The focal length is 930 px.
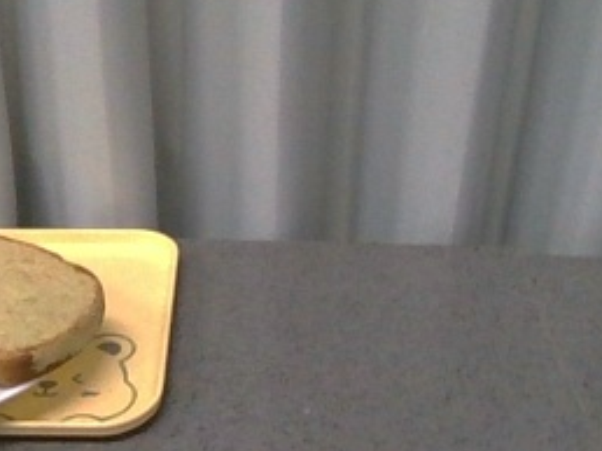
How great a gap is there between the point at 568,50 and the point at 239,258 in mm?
283

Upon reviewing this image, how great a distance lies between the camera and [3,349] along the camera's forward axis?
0.472 meters

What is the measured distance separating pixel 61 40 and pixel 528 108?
1.143 feet

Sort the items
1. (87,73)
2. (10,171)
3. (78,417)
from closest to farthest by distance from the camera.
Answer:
1. (78,417)
2. (87,73)
3. (10,171)

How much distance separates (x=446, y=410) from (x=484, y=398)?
0.091ft

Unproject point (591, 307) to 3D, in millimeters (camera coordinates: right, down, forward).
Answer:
(201, 58, 665)

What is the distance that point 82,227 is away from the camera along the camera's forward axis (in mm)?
727

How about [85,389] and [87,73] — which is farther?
[87,73]

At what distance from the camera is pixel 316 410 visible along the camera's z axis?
543 mm

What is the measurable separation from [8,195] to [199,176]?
0.498 ft

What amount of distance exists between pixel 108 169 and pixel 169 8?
0.127m

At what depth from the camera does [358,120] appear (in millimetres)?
724

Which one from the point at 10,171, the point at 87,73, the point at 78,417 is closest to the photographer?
the point at 78,417

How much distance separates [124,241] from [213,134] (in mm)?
107

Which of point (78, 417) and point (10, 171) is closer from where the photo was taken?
point (78, 417)

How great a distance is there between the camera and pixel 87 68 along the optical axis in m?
0.664

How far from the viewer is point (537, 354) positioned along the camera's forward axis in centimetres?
60.5

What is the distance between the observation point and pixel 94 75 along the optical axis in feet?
2.188

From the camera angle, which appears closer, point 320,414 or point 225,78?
point 320,414

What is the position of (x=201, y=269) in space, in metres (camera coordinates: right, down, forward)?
(-0.075, 0.033, 0.691)

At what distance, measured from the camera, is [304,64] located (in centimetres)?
68.6

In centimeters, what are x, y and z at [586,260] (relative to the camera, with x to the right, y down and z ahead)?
(21.6, 2.7, 72.8)

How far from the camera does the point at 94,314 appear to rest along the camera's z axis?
52.2 cm
